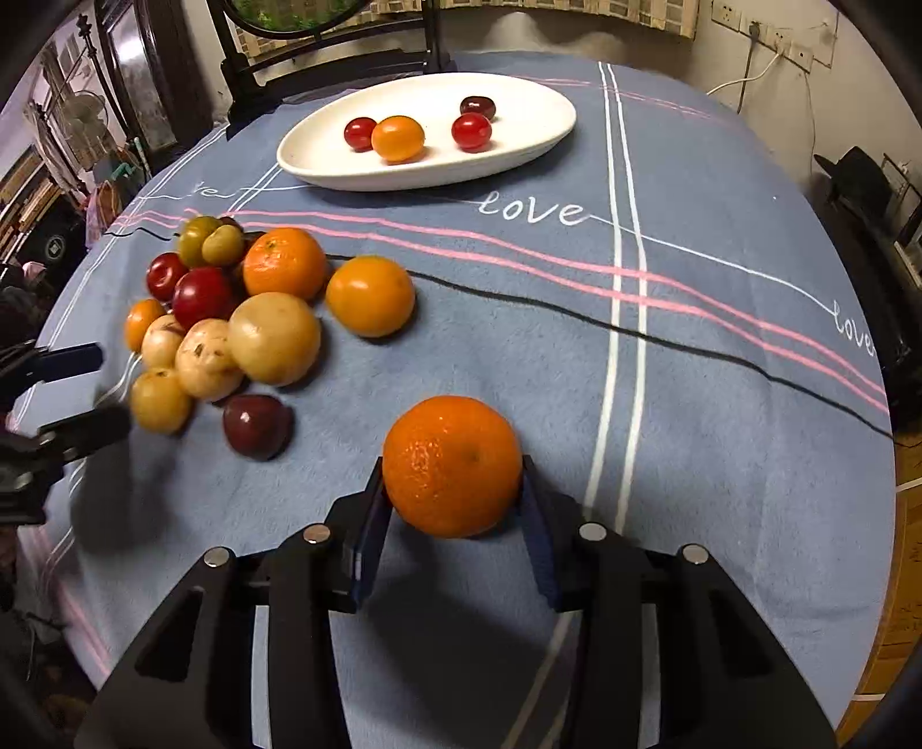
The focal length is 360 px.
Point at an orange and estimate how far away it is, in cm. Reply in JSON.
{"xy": [453, 458], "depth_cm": 9.3}
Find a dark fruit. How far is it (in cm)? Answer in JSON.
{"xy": [257, 422], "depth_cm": 12.9}
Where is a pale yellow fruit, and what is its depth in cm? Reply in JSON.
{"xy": [274, 329], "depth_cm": 13.6}
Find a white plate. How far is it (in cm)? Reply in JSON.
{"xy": [533, 118], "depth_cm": 24.8}
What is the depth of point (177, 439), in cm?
14.8
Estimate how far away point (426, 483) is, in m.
0.091
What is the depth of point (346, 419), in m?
0.145
